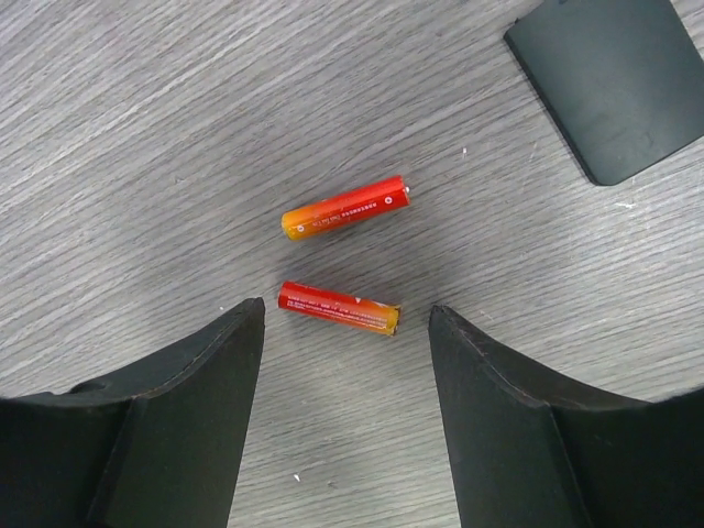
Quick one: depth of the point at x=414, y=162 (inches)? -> 5.6 inches
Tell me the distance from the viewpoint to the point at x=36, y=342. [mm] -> 189 millimeters
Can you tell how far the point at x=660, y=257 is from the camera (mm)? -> 134 millimeters
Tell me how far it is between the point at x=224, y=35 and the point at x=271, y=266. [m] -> 0.080 meters
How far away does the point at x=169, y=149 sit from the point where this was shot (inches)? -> 6.1 inches
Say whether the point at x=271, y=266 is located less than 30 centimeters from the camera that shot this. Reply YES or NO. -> YES
